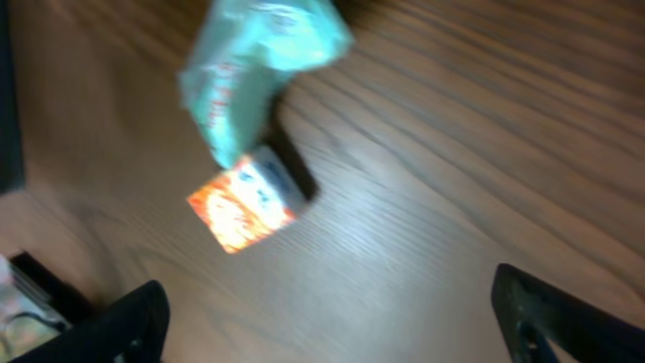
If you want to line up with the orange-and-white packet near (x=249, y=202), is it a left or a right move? left
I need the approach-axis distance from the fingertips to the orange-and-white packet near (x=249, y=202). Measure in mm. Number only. 117
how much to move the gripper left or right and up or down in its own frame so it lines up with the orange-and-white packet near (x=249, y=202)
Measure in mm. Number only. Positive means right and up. [-47, -31]
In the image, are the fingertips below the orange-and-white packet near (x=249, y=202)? yes
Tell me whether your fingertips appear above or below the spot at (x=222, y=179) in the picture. below
